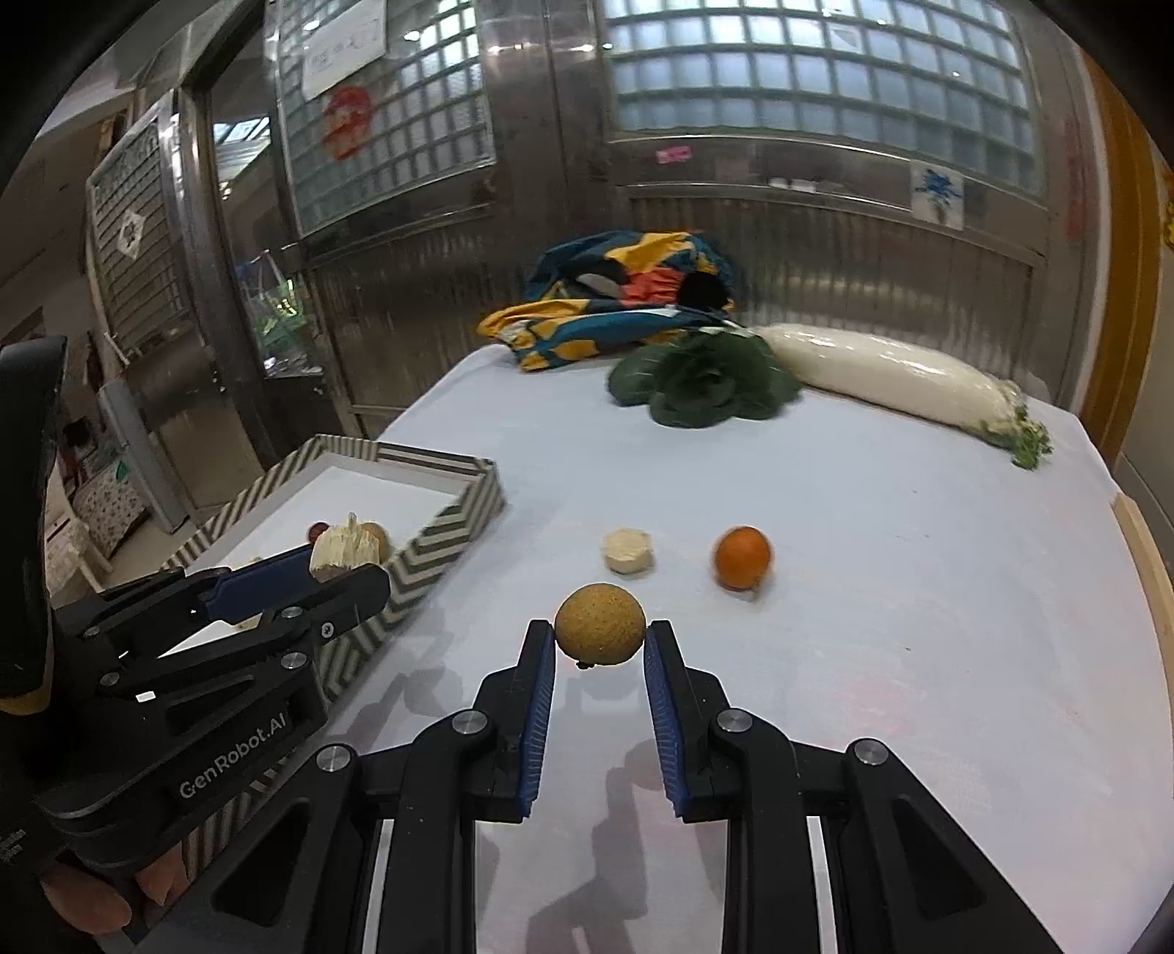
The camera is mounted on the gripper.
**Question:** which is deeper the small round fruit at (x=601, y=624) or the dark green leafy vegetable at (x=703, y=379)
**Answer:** The dark green leafy vegetable is deeper.

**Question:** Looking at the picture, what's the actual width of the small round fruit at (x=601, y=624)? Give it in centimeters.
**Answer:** Somewhere near 2.4 cm.

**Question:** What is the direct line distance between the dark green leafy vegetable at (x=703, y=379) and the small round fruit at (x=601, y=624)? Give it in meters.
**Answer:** approx 0.324 m

